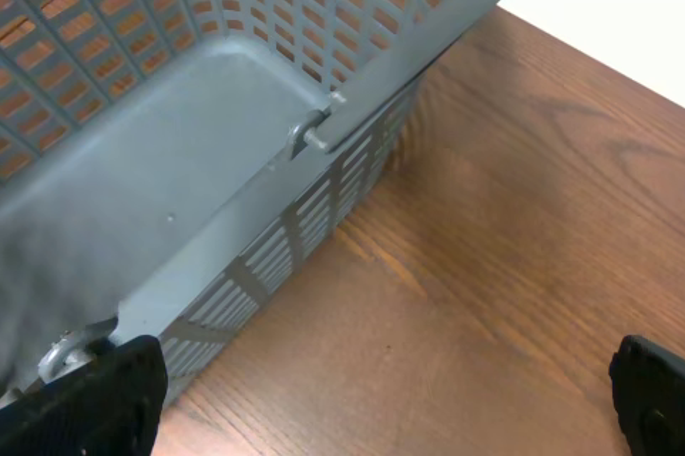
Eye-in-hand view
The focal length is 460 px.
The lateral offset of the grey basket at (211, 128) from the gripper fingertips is 17cm left.
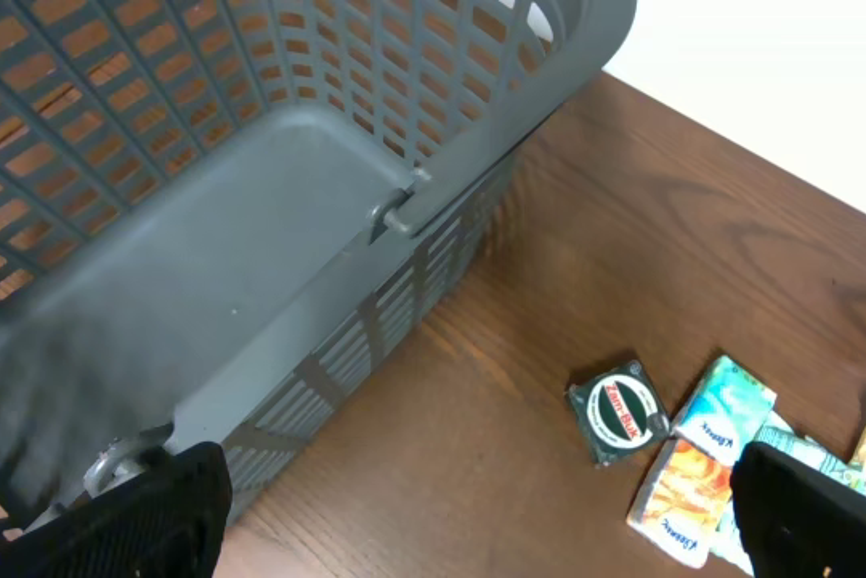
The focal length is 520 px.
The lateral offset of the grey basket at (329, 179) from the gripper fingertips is 13cm left.
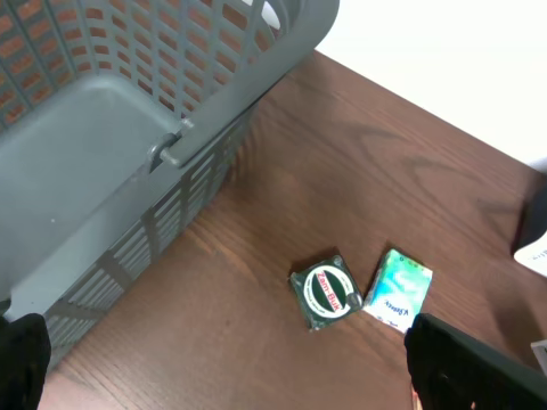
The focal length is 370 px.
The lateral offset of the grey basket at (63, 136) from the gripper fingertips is 20cm left.
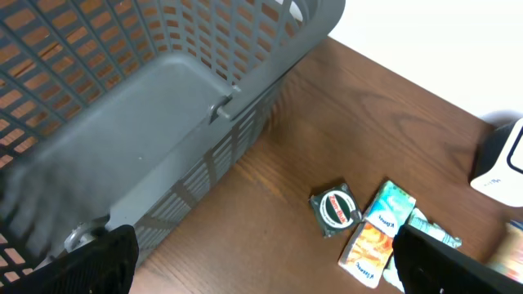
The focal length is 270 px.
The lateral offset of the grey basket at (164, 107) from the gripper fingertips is 16cm left.
